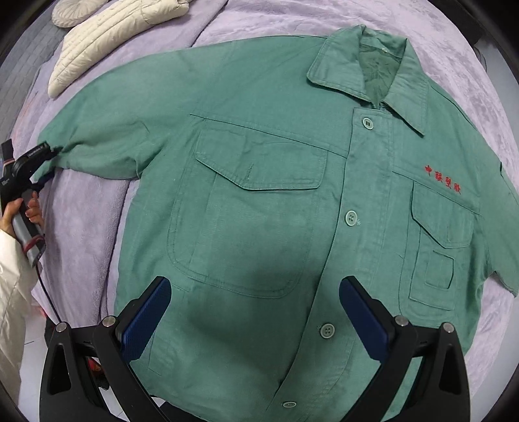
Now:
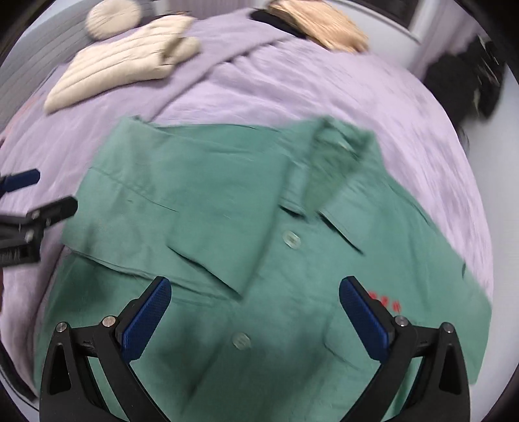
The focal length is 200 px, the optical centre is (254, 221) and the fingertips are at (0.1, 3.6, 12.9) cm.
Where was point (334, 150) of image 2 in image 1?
[377, 53]
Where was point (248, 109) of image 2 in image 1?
[286, 24]
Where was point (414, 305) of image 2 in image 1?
[468, 189]
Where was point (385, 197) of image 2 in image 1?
[428, 93]
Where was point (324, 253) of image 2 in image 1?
[394, 135]
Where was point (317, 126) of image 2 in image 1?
[358, 31]
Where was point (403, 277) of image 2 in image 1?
[456, 162]
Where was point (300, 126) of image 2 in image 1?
[344, 32]
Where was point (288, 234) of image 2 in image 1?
[364, 119]
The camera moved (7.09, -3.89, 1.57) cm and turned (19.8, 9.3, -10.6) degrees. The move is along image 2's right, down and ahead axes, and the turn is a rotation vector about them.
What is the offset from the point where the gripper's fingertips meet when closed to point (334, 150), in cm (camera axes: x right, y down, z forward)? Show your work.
Same point in image 1: (377, 53)
Lens distortion: too large to triangulate
Estimated depth ≈ 25.3 cm
Right of the camera ≈ 11.3 cm
Down from the camera ≈ -9.9 cm
Offset = (right, down, depth) − fingertips = (11.3, -9.9, 25.3) − (0.1, 3.6, 12.9) = (11.2, -13.5, 12.4) cm
Between the fingers? no
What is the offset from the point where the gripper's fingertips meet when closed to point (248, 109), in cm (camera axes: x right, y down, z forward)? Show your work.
Same point in image 1: (286, 24)
Lens distortion: too large to triangulate
Estimated depth ≈ 28.4 cm
Right of the camera ≈ -0.9 cm
Down from the camera ≈ -17.9 cm
Offset = (right, down, depth) − fingertips = (-0.9, -17.9, 28.4) − (0.1, 3.6, 12.9) = (-1.0, -21.5, 15.5) cm
Between the fingers? no
